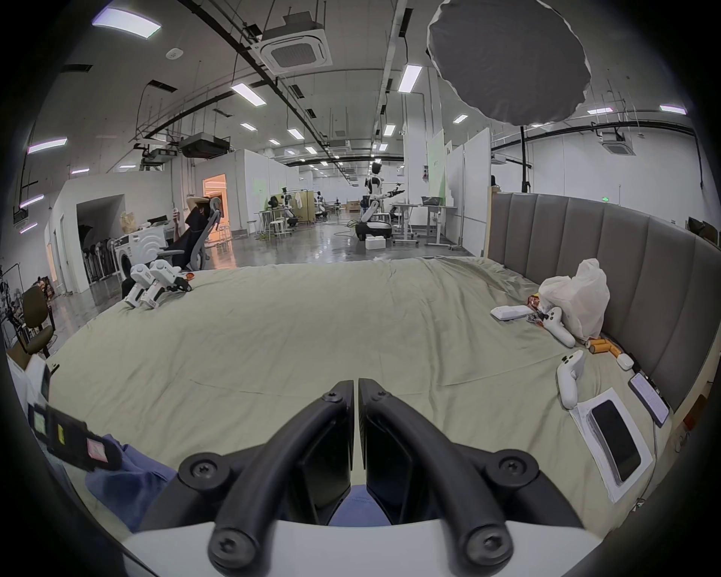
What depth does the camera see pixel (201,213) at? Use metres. 1.426 m.
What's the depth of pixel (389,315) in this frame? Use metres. 0.528 m.
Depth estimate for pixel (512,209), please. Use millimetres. 730 mm.
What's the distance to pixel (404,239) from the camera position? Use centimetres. 374.7 cm.
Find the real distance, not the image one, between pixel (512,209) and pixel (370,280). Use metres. 0.700 m.
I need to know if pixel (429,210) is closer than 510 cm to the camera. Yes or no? Yes.
